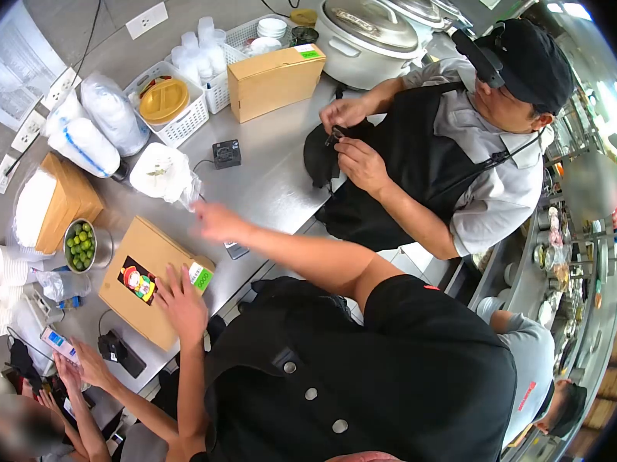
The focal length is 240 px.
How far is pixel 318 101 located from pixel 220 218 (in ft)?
1.934

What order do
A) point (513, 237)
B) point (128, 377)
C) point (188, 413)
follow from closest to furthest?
1. point (188, 413)
2. point (128, 377)
3. point (513, 237)

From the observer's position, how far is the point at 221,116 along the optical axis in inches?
27.15

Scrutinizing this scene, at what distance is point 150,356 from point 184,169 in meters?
0.566

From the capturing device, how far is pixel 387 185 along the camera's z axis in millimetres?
503

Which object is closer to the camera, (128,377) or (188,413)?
(188,413)

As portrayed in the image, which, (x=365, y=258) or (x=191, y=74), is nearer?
(x=365, y=258)

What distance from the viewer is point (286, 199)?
67.6 centimetres

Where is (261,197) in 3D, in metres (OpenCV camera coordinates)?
(-0.137, -0.099, 0.683)

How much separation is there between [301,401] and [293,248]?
256mm

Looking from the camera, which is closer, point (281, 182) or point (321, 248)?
point (321, 248)

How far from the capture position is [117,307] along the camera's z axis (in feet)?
1.487

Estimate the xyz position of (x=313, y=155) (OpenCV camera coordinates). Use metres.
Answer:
(0.016, -0.223, 0.679)

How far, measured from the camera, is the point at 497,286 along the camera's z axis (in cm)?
130.0

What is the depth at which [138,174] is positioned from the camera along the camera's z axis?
1.763 ft

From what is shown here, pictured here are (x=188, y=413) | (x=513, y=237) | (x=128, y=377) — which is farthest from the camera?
(x=513, y=237)

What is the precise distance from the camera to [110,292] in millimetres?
452

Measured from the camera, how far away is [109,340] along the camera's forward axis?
1.536ft

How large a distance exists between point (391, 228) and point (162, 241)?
0.733m

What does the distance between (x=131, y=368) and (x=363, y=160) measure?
0.882 meters

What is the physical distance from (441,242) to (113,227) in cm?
104.0

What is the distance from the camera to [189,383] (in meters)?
0.374

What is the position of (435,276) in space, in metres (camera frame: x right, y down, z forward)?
(1.066, 0.370, 1.750)
